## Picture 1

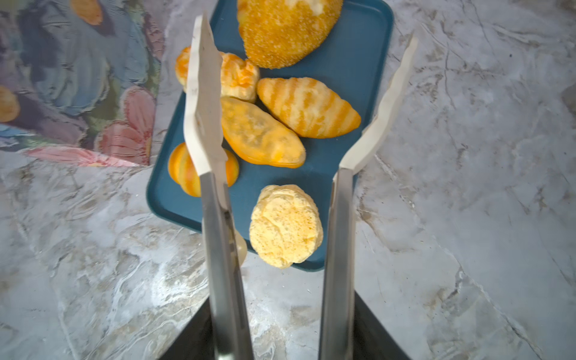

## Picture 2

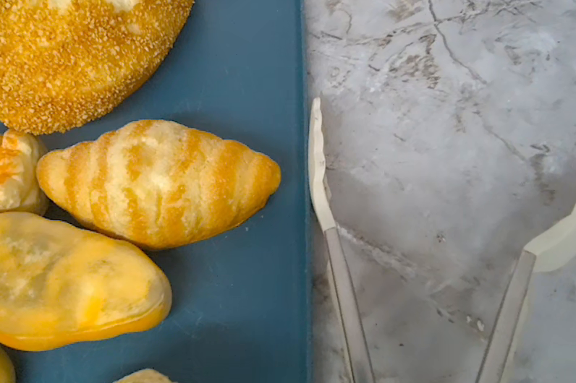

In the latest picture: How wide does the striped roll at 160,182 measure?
6.5 centimetres

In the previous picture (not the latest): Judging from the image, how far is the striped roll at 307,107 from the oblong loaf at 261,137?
6.3 centimetres

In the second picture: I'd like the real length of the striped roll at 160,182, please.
11.9 centimetres

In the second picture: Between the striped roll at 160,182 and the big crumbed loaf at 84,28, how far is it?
10.0 centimetres

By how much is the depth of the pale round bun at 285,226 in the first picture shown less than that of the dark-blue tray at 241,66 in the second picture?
11.8 centimetres

